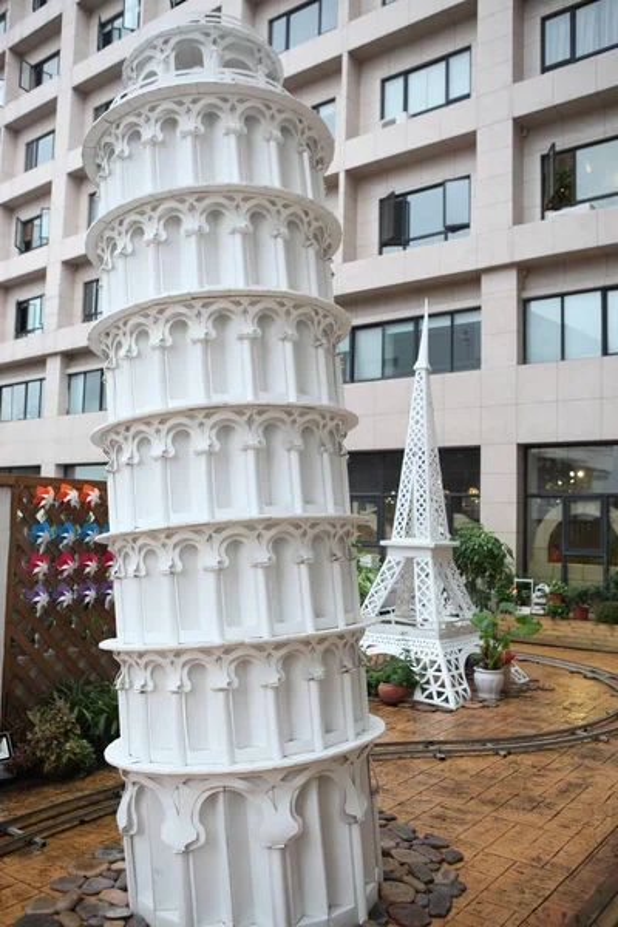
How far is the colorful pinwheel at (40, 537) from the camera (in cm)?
725.4
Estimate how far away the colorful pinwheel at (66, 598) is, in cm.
737.7
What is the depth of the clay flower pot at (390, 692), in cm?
941.4
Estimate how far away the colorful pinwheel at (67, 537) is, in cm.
750.0
